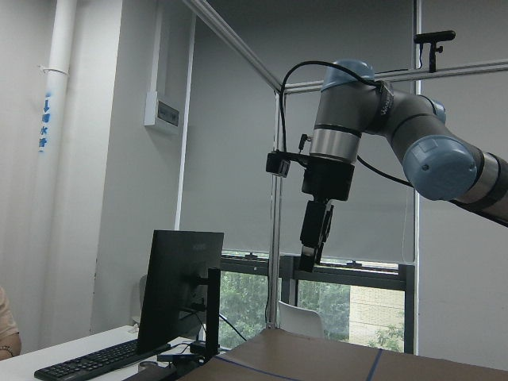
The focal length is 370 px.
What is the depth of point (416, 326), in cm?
220.1
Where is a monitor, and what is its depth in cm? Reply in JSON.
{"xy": [175, 305], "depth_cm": 102.4}
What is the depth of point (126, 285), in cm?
236.8
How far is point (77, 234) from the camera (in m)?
2.284
